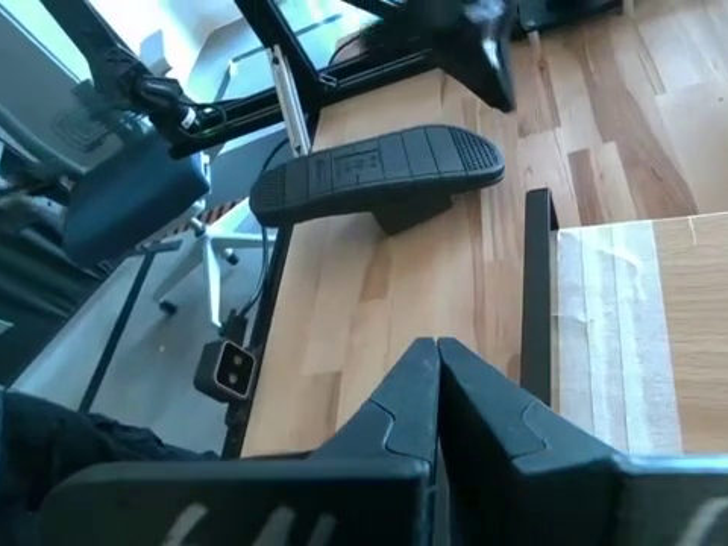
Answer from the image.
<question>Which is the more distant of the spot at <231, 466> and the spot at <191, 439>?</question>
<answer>spot at <191, 439></answer>
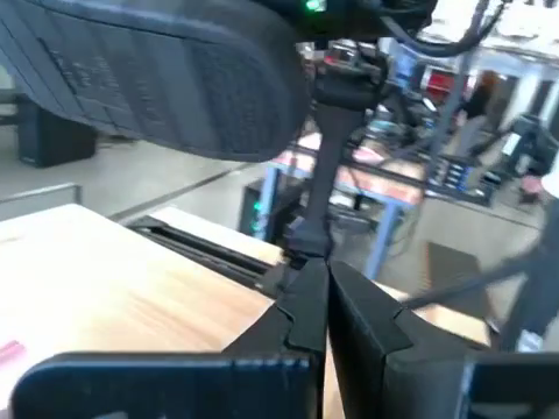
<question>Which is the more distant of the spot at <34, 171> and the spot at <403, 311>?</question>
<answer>spot at <34, 171></answer>
